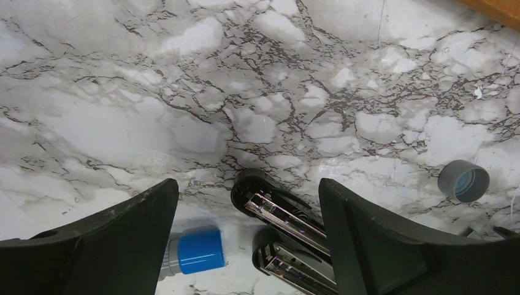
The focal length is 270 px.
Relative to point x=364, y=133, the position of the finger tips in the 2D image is lower.
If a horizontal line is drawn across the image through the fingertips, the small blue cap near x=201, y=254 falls below it.
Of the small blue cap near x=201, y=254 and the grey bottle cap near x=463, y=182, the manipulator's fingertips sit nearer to the small blue cap.
